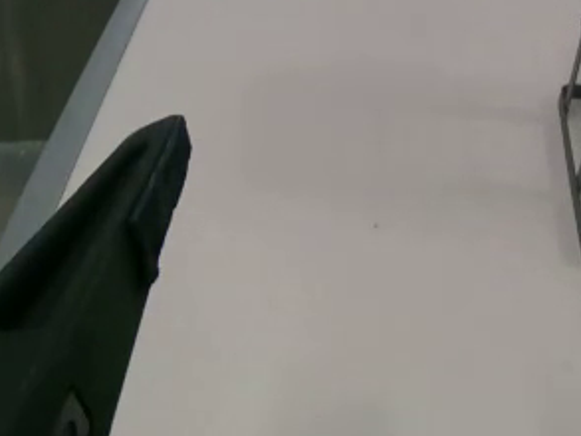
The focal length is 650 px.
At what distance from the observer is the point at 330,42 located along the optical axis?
18.91 inches

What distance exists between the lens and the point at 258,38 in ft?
1.619

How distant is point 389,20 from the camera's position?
49.6 centimetres

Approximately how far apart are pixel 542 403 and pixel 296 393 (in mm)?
107

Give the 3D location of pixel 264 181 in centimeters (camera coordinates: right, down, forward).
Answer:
(-1.4, -2.2, 38.5)

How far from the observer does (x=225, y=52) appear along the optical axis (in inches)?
19.06

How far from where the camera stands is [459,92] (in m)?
0.425

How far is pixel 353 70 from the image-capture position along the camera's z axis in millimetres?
453

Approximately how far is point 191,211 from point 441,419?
180mm

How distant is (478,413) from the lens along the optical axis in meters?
0.272

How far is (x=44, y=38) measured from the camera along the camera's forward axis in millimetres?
611

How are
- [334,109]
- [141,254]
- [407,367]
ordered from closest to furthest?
[141,254] < [407,367] < [334,109]

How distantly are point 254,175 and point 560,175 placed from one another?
0.590 feet

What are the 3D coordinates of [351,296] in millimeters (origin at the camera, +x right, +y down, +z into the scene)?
(31, 38, 321)

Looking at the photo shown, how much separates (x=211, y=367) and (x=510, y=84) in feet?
0.893

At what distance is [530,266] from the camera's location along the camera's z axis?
1.048 feet

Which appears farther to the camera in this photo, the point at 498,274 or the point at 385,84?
the point at 385,84

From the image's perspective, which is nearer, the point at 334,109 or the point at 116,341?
the point at 116,341

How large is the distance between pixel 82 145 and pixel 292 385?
218 mm

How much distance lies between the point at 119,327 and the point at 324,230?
0.253 meters

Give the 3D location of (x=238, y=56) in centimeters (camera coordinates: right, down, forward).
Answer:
(-3.7, -11.8, 47.8)

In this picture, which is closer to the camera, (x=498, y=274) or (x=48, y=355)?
(x=48, y=355)

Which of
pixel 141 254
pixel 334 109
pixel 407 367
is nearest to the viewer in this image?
pixel 141 254
